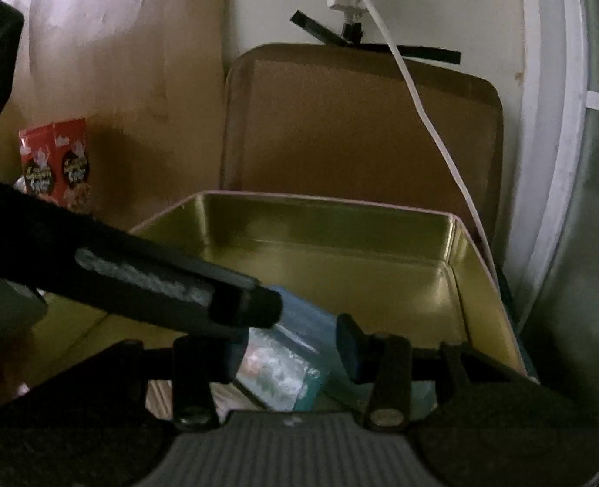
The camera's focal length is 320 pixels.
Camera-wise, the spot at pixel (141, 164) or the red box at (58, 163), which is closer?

The red box at (58, 163).

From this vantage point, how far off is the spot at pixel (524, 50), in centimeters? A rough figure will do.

Roughly 31 centimeters.

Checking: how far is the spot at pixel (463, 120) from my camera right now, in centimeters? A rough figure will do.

Roughly 34 centimeters.

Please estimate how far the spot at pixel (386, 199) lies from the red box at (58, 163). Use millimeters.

Roughly 454 millimeters.

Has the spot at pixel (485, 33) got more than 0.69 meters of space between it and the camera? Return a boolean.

False

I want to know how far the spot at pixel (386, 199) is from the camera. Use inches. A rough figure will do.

Roughly 15 inches.

